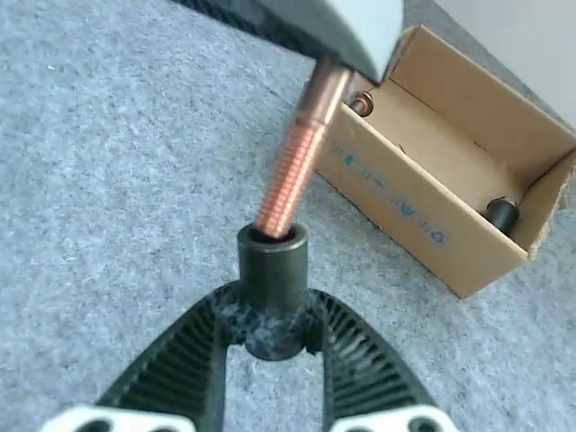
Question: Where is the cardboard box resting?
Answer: The cardboard box is resting on a speckled grey surface.

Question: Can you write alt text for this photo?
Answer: A gripper holds a dark cylinder against the end of a threaded copper-coloured rod, with an open cardboard box nearby.

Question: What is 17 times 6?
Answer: 102

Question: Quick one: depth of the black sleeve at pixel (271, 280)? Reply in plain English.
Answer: 3.8 inches, roughly.

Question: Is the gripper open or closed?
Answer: The gripper is closed around a dark cylinder.

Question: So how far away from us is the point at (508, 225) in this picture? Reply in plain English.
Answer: 10.6 inches, roughly.

